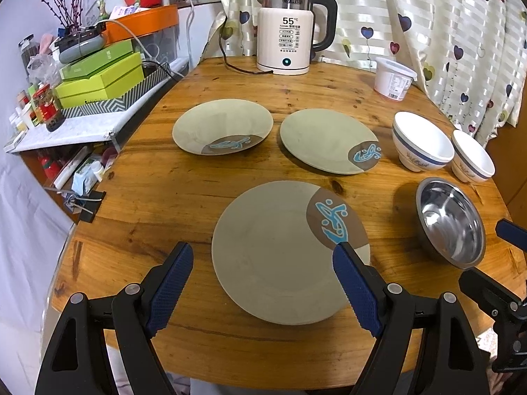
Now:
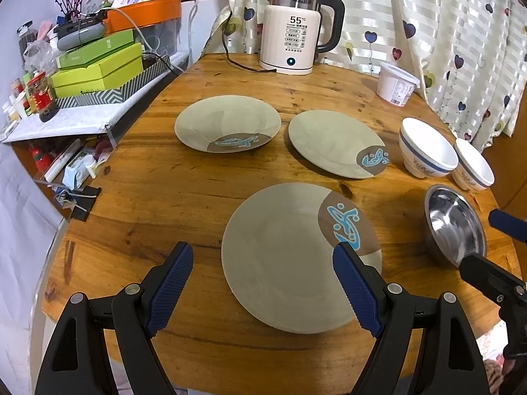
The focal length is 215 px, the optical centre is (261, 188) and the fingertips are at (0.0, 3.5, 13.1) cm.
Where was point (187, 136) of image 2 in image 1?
[184, 140]
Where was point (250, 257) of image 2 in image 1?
[238, 252]
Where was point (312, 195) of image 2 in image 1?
[301, 193]
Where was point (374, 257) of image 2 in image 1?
[363, 252]
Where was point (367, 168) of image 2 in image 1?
[358, 164]
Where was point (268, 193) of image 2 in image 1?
[257, 191]
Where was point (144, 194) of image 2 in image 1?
[145, 197]
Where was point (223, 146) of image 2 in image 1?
[217, 148]
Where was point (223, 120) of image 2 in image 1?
[216, 124]
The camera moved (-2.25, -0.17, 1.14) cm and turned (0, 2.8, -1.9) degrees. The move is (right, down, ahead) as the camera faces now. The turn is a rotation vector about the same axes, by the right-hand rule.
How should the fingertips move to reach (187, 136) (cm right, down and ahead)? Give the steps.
Match in image 1: (184, 140)
Lens distortion: too large to triangulate
Depth by eye ≈ 26.3 cm
Right of the camera ≈ -9.6 cm
Down from the camera ≈ -6.7 cm
From the fingertips = (right, down, depth) − fingertips = (-9.6, -6.7, 26.3) − (0.0, 3.5, 13.1) = (-9.6, -10.2, 13.2) cm
Between the fingers? no
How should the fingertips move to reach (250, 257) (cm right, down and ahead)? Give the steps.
Match in image 1: (238, 252)
Lens distortion: small
With the camera's turn undone = (238, 252) rotated by (0, -2.8, 1.9) degrees = (225, 251)
Shift in x = 225 − 250 = -25 px
Pixels from centre = 225 − 261 = -36 px
Depth = (focal length × move right − pixels from centre × move ahead) ÷ shift = (215 × (-2.25) − (-36) × 1.14) ÷ (-25) = (-483.75 − (-41.04)) ÷ (-25) = -442.71 ÷ (-25) = 17.7 cm
Right of the camera ≈ -0.9 cm
Down from the camera ≈ 5.9 cm
From the fingertips = (right, down, depth) − fingertips = (-0.9, 5.9, 17.7) − (0.0, 3.5, 13.1) = (-0.9, 2.4, 4.6) cm
Between the fingers? no
